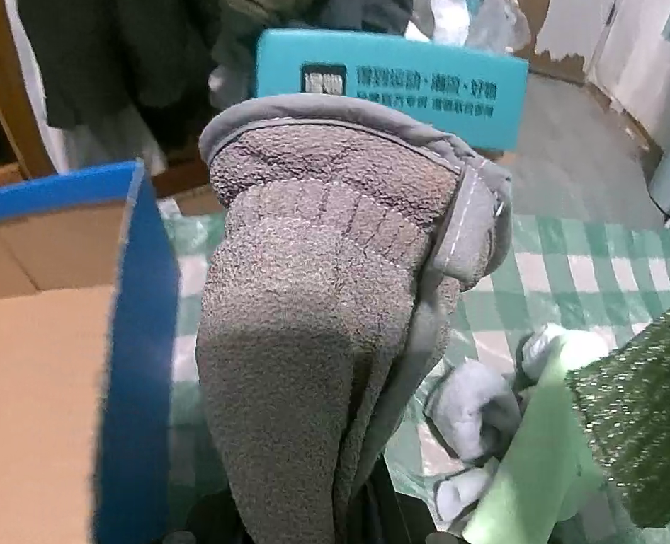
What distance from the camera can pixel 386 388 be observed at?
0.094 m

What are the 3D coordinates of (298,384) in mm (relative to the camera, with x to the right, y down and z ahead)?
(-7, 22, 83)

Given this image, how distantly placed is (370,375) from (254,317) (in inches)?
1.09

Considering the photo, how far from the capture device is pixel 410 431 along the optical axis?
26.4 cm

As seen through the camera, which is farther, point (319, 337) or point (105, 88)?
point (105, 88)

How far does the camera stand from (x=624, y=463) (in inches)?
4.87

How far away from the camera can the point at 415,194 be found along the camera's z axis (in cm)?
9.7

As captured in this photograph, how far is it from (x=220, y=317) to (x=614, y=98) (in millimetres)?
2004

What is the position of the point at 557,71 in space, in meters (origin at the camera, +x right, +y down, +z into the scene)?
(0.958, -0.908, 1.568)

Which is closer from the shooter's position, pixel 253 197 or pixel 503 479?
pixel 253 197

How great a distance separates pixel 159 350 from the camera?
237mm

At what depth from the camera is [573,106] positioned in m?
1.448

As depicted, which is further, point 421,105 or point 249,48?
point 421,105

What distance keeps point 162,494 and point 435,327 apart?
7.66 inches

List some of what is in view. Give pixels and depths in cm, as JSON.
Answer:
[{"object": "light green cloth", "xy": [535, 457], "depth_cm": 21.9}, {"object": "grey fleece glove", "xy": [309, 330], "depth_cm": 8.6}, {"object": "teal box", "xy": [394, 86], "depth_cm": 48.9}]

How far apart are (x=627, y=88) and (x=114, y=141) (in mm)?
1828

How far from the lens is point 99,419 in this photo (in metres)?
0.136

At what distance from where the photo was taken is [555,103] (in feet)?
4.671
